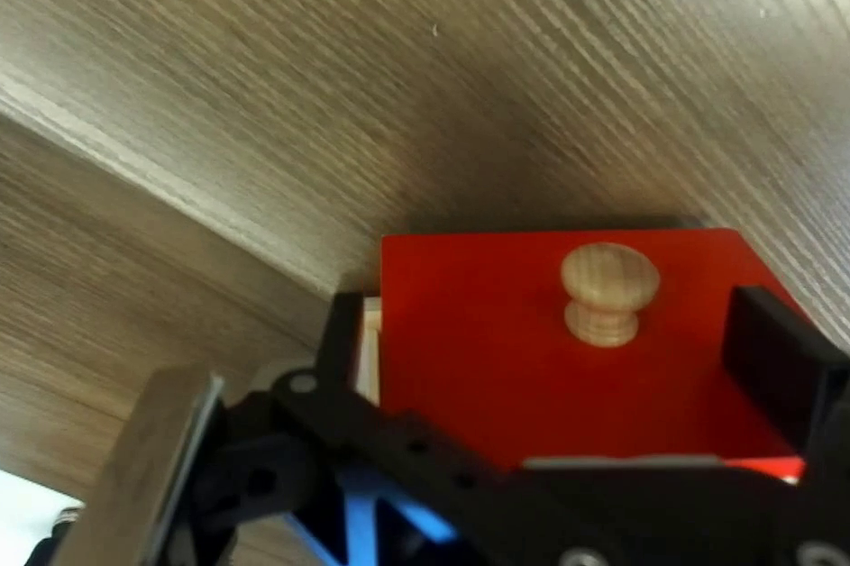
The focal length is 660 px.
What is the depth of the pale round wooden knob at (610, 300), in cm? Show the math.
Physical size ≈ 2.8 cm
Edge pixels: (610, 242), (610, 347)
Size in the image = 347 - 242 = 105 px
Distance from the camera = focal length × physical size / size in the image = 660 × 2.8 / 105 = 17.6 cm
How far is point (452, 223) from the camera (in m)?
0.222
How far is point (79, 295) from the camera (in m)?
0.233
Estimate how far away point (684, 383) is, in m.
0.158
